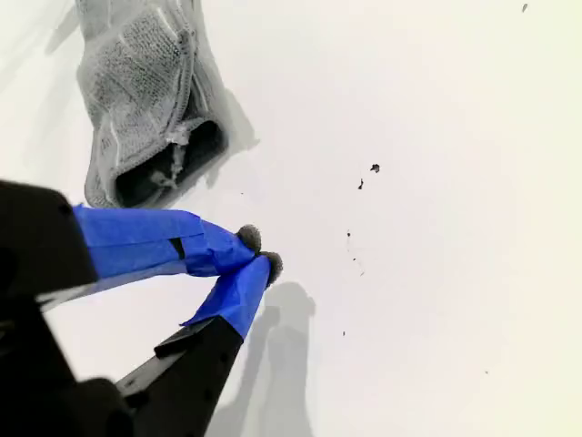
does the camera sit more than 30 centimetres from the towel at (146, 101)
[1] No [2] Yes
[1]
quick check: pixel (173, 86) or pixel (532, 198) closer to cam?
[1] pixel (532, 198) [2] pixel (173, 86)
[1]
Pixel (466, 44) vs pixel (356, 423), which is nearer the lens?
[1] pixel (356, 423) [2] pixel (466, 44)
[1]
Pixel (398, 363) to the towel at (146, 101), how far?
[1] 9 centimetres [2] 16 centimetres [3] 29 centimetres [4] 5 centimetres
[2]
